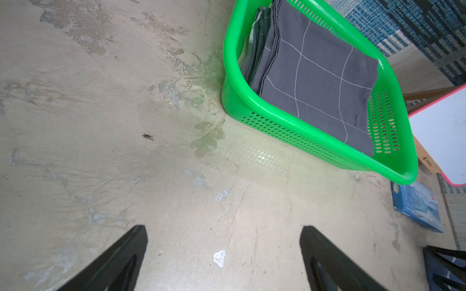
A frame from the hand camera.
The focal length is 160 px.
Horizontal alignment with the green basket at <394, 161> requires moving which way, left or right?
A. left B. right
B
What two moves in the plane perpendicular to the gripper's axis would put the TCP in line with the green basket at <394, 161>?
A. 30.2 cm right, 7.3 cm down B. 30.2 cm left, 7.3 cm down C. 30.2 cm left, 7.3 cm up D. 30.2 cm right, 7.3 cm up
A
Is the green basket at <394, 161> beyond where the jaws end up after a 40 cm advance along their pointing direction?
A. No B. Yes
A
